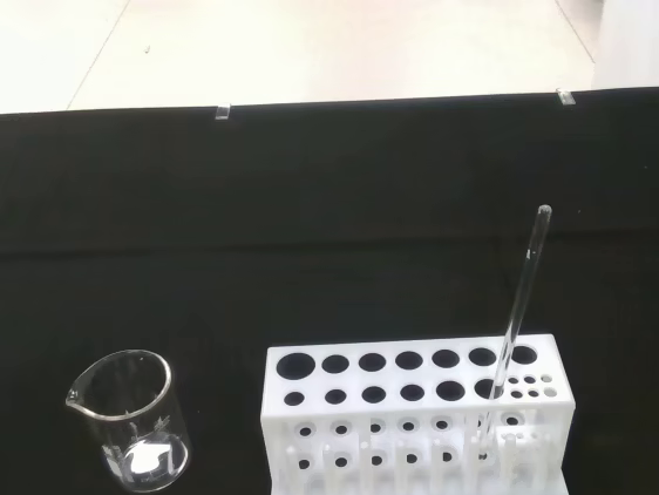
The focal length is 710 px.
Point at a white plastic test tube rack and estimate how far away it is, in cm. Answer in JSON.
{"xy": [371, 422], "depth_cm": 53.1}
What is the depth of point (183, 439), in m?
0.58
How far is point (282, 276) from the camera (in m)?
0.77
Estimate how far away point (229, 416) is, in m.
0.63
